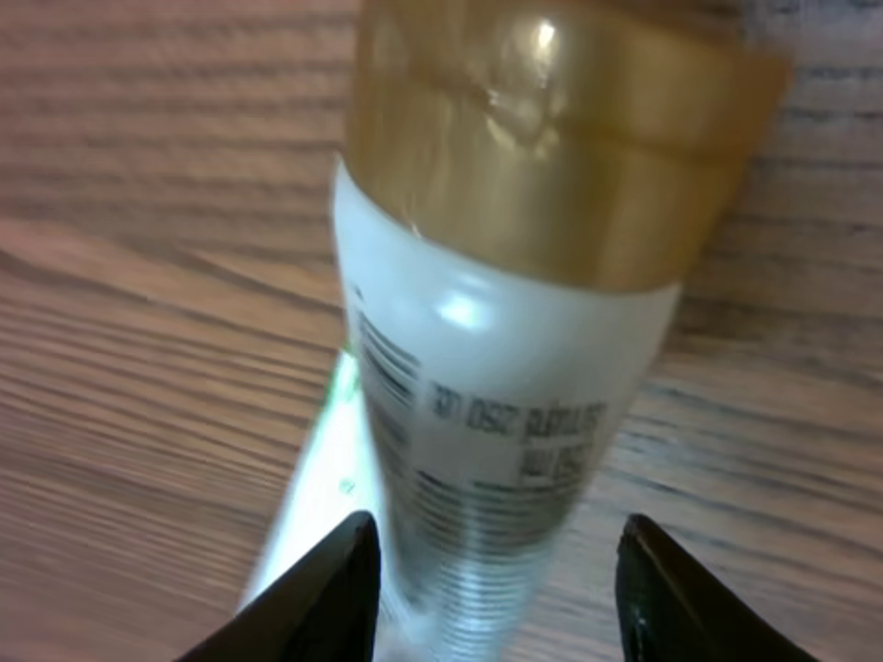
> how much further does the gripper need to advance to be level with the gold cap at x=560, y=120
1.5 cm.
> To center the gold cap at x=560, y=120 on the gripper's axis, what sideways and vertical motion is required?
Right 0.9 cm / up 6.3 cm.
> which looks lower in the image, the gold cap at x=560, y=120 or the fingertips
The fingertips.
